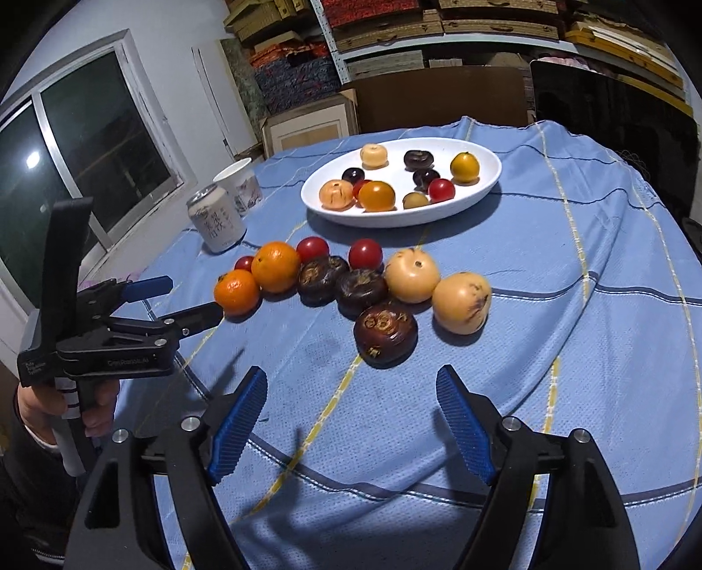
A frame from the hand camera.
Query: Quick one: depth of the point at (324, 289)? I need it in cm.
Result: ~21.5 cm
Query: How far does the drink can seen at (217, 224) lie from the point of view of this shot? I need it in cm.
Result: ~32.4 cm
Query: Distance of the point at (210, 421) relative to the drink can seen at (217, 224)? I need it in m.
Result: ~0.317 m
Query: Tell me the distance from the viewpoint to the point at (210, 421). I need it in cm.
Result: ~7.4 cm
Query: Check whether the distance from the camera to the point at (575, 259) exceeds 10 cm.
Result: yes
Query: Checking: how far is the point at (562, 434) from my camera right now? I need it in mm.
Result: ~103 mm
